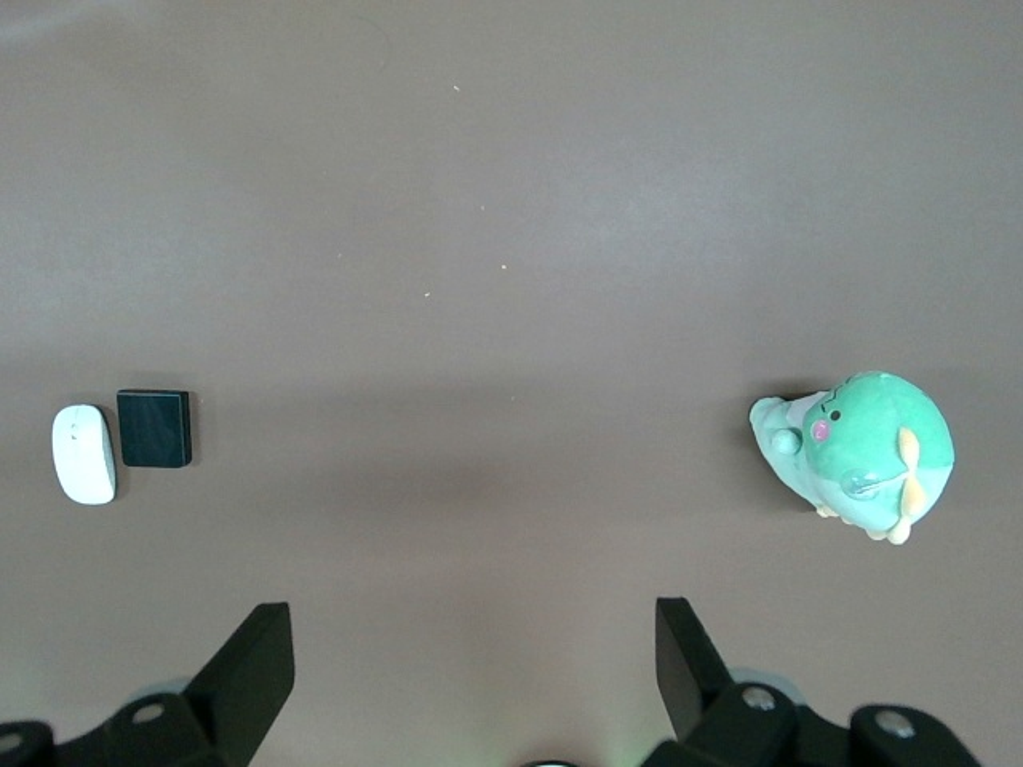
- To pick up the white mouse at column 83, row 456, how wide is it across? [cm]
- roughly 6.1 cm
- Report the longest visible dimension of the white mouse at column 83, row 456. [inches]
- roughly 4.4 in
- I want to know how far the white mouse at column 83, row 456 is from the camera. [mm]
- roughly 666 mm
